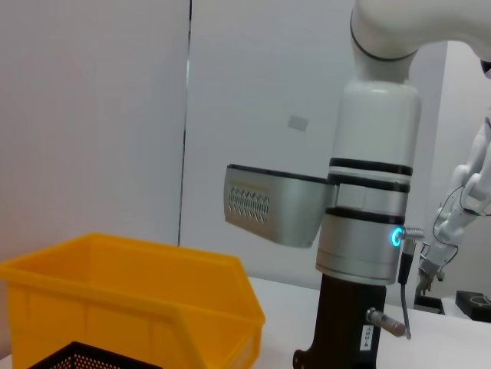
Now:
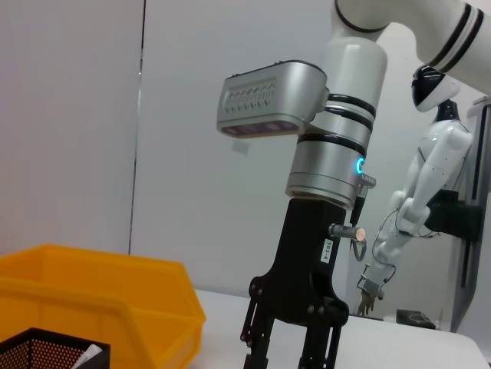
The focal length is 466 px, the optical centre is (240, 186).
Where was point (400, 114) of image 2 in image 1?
[465, 82]
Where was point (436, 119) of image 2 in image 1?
out of view
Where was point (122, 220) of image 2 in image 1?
[171, 202]
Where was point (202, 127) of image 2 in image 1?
[255, 102]
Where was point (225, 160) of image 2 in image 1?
[281, 138]
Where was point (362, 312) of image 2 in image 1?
[419, 293]
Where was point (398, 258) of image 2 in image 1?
[462, 238]
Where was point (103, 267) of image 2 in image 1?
[152, 259]
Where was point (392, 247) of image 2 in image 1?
[455, 227]
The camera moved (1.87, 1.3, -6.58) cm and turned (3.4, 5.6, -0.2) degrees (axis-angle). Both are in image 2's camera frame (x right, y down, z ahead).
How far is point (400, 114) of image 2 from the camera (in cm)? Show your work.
Same point in image 1: (465, 82)
Lens distortion: small
Corrected for the turn = (465, 82) rotated by (-3.4, -5.6, 0.2) degrees = (409, 115)
Parallax in x = 409 - 400 = 9 px, too small to triangulate
Depth by eye: about 231.3 cm
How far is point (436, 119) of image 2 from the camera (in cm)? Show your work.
Same point in image 1: out of view, so can't triangulate
Depth by eye: about 201.1 cm
